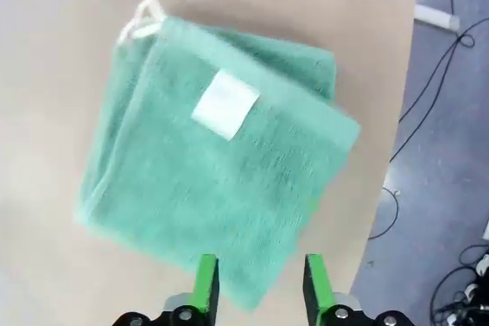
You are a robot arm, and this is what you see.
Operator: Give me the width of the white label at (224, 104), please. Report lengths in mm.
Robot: 30 millimetres
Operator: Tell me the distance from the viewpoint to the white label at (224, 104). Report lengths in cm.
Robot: 18.8 centimetres
